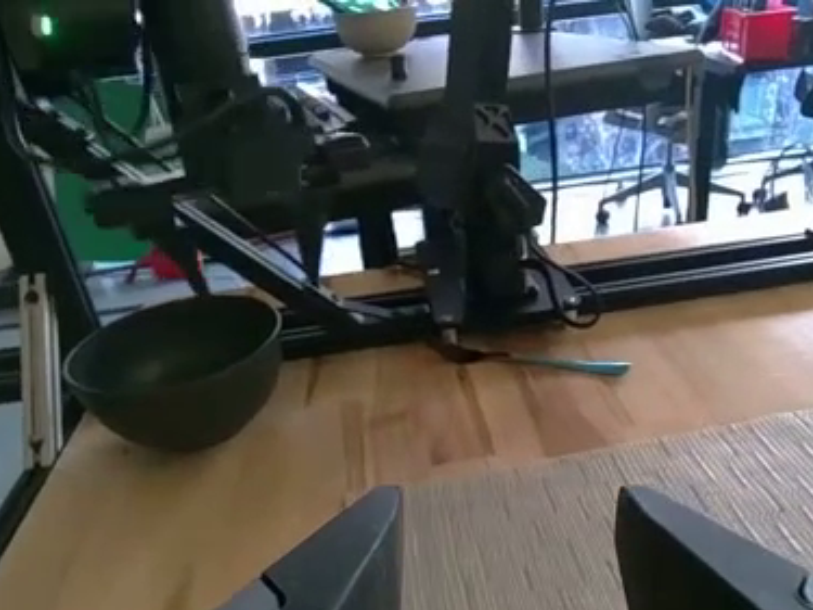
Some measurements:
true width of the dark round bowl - 13cm
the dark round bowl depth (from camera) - 46cm
